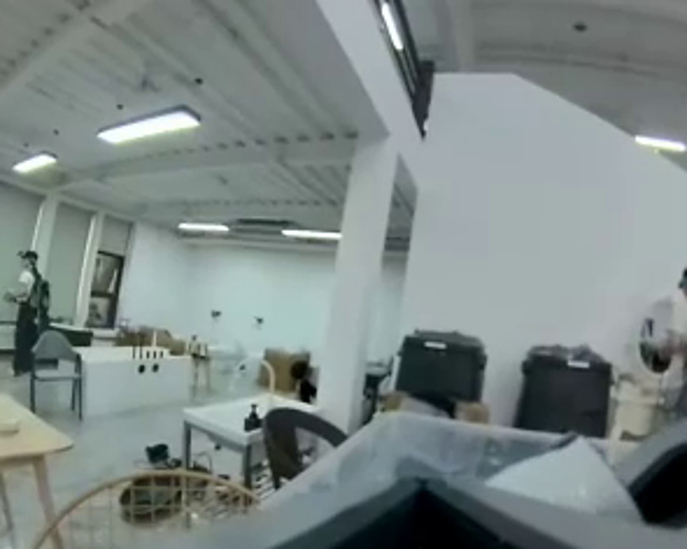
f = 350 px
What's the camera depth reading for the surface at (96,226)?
5.32 meters
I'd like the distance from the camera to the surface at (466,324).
2.77 meters
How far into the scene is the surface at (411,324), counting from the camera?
2.95 meters
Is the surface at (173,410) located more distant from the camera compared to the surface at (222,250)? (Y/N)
N
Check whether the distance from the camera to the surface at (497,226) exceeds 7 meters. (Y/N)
N
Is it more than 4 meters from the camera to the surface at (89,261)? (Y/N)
Y
